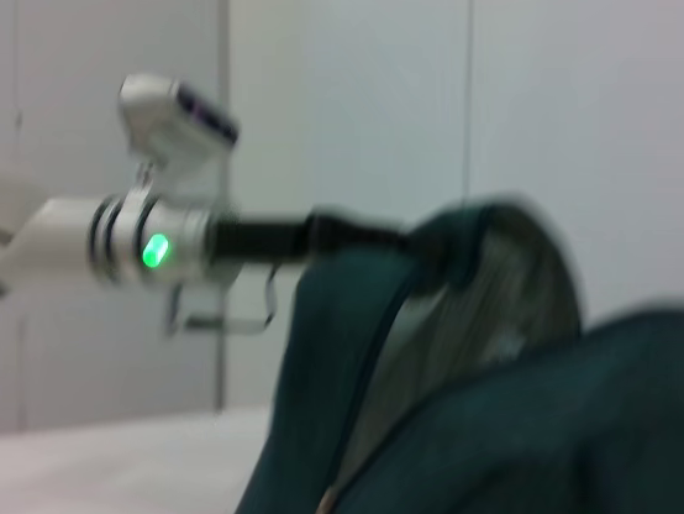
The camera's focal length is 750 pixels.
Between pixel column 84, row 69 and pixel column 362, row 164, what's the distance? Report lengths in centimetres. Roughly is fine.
70 centimetres
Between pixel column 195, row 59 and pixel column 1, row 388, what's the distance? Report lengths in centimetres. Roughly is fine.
73 centimetres
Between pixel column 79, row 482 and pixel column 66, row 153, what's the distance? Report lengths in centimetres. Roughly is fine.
90 centimetres
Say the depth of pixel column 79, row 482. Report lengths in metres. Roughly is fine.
0.66 metres
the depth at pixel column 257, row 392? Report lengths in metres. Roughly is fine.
1.40 metres
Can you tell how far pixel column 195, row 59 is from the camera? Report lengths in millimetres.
1497 millimetres
